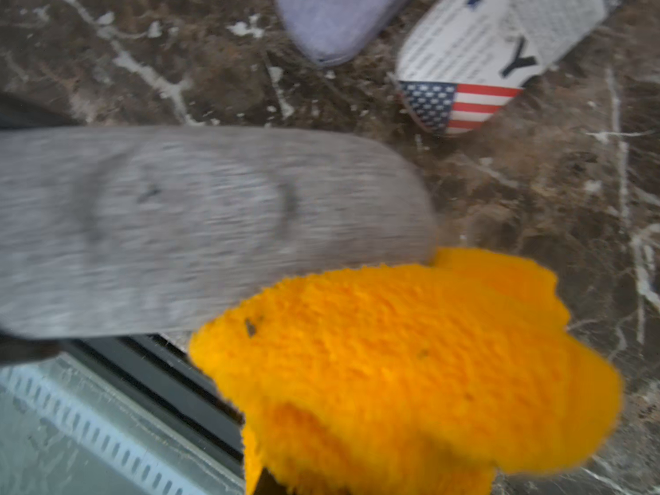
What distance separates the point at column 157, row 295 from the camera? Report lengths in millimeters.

Around 78 millimeters.

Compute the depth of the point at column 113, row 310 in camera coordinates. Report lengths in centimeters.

Around 7.7 centimeters.

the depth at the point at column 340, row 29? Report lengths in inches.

I'd say 6.4 inches.

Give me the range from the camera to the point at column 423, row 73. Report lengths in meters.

The camera is 0.156 meters from the point at column 423, row 73.

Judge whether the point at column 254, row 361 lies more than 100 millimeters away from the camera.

nope

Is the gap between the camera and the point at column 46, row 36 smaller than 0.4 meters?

yep

